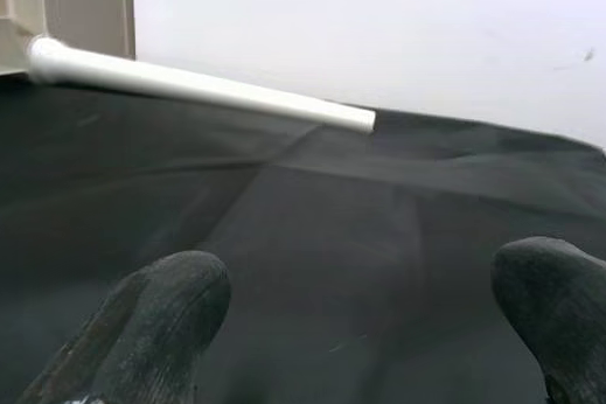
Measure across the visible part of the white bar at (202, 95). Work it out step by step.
Physical span ≈ 35.6 cm
Opposite edges: (28, 56), (367, 133)
Apparent span = √((367 - 28)² + (133 - 56)²) = 348 px
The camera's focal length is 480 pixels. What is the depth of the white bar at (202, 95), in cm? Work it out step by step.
Depth = focal length × physical span / apparent span = 480 × 35.6 / 348 = 49.1 cm
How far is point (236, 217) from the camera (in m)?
0.25
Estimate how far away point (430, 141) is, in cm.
45.7
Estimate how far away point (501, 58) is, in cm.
52.8
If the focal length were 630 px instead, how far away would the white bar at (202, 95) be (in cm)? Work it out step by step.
Depth = focal length × physical span / apparent span = 630 × 35.6 / 348 = 64.4 cm
